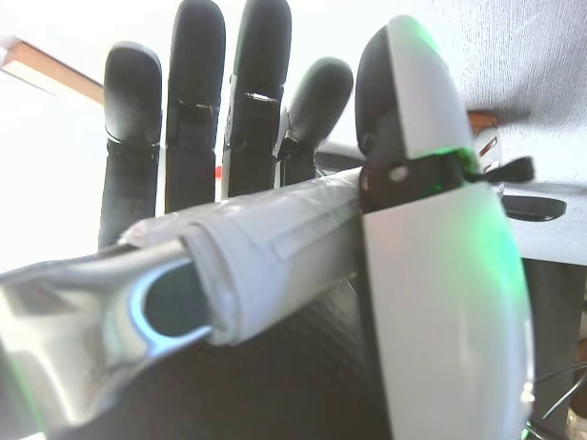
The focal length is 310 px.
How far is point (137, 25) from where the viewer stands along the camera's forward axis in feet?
0.547

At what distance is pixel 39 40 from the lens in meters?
0.194

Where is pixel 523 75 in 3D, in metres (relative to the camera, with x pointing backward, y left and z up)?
(-0.134, -0.105, 0.066)

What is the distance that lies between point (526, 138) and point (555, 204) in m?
0.081

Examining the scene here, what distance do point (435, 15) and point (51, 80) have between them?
9.72 inches

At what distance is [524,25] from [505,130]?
0.078 metres

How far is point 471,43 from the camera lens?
12.6 cm

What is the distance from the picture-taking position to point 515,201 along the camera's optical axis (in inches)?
9.21

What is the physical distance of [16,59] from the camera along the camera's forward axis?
19.5 centimetres

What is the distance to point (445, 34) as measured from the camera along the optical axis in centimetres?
12.5

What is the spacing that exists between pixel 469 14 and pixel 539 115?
0.081 metres

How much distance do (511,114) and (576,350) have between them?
44.92 inches

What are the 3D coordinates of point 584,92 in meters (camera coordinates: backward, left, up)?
(-0.134, -0.136, 0.060)

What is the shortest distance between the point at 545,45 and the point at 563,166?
0.122m

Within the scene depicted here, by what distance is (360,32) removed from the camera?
136 mm

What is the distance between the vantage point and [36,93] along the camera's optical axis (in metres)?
0.267

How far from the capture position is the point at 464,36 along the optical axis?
0.123 metres

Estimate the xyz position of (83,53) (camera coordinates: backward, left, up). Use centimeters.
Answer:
(-20.1, 14.0, 11.1)
